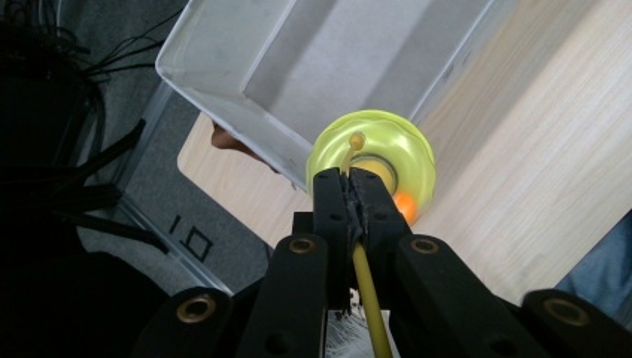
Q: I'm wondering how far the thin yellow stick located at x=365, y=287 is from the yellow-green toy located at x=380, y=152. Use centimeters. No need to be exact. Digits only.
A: 11
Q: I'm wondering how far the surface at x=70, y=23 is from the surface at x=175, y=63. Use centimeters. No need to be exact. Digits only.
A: 163
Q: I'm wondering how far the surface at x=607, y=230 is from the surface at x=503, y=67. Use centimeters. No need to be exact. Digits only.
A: 25
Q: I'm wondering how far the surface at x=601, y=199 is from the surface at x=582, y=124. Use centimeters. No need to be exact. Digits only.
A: 10
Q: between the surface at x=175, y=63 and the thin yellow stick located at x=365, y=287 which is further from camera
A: surface at x=175, y=63
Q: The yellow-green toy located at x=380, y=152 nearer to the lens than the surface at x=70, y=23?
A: yes
